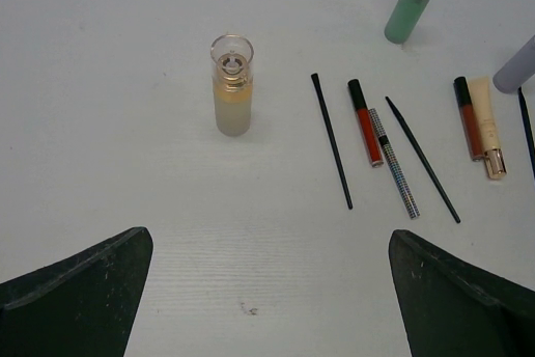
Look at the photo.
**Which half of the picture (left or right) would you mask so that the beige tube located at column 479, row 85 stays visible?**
left

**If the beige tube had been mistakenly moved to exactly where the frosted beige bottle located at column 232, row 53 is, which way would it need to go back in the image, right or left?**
right

